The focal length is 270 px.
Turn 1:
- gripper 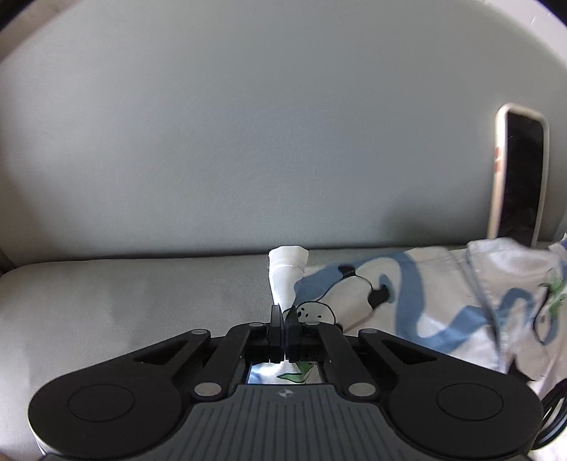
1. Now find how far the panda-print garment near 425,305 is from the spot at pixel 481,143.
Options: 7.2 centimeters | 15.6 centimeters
15.6 centimeters
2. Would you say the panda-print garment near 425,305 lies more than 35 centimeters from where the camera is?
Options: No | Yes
No
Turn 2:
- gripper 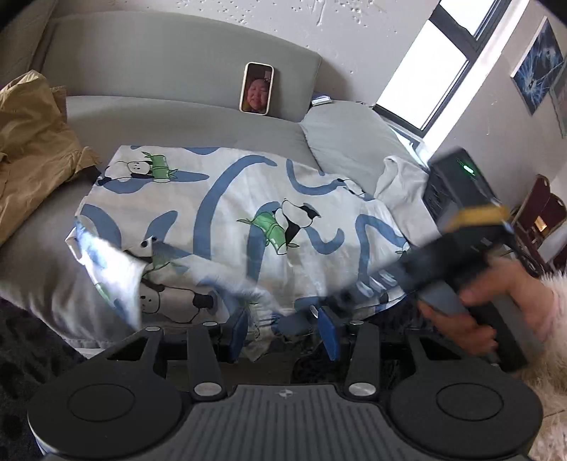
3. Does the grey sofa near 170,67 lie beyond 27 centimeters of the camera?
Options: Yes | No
Yes
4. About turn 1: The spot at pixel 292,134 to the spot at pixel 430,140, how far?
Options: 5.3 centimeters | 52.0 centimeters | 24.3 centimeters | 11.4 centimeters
11.4 centimeters
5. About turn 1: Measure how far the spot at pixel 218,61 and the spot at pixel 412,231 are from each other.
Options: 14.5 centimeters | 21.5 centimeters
21.5 centimeters
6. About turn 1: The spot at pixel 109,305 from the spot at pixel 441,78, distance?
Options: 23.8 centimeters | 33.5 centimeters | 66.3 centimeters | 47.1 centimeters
33.5 centimeters
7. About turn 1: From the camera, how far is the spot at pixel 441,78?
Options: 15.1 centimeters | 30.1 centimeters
15.1 centimeters
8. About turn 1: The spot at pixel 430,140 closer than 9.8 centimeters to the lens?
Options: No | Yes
No
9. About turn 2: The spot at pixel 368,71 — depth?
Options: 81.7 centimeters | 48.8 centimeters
81.7 centimeters
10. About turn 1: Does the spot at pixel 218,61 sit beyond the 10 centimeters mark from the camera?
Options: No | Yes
Yes
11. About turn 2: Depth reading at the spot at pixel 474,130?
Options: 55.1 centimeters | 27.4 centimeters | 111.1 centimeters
111.1 centimeters
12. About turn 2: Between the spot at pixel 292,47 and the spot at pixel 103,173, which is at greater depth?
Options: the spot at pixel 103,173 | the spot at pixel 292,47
the spot at pixel 292,47
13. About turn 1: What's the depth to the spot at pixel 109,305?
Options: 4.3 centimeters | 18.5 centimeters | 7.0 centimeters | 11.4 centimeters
18.5 centimeters
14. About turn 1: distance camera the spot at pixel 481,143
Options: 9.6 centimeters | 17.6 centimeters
17.6 centimeters
